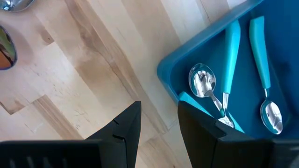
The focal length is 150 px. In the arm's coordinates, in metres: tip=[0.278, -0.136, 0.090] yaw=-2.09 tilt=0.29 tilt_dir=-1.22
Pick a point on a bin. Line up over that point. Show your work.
Bin: pixel (210, 53)
Where the gripper would land: (143, 87)
Offset right in the image ≈ 0.097 m
Offset up in the image ≈ 0.045 m
Image right, in the arm's axes = (cos(yaw), sin(yaw)) = (cos(-2.09), sin(-2.09)) = (-0.496, -0.868)
Image up, in the arm's axes = (-sin(yaw), cos(yaw)) = (0.868, -0.496)
Move = offset right × image right + offset up × image up = 0.097 × (-0.496, -0.868) + 0.045 × (0.868, -0.496) = (-0.009, -0.107) m
Goal = tip + move = (0.278, -0.136) + (-0.009, -0.107) = (0.269, -0.243) m
Distance to move = √((-0.009)² + (-0.107)²) = 0.107 m
Lined up already (within 0.02 m)? 0.107 ≥ 0.02, so no
